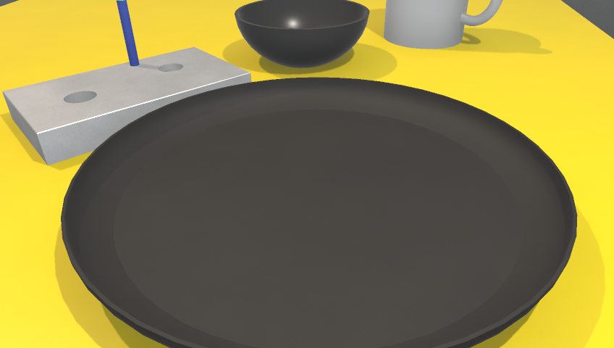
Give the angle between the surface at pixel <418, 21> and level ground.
90 degrees
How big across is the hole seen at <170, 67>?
19 millimetres
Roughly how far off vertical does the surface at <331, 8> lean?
16 degrees
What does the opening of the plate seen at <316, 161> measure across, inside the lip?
241 millimetres
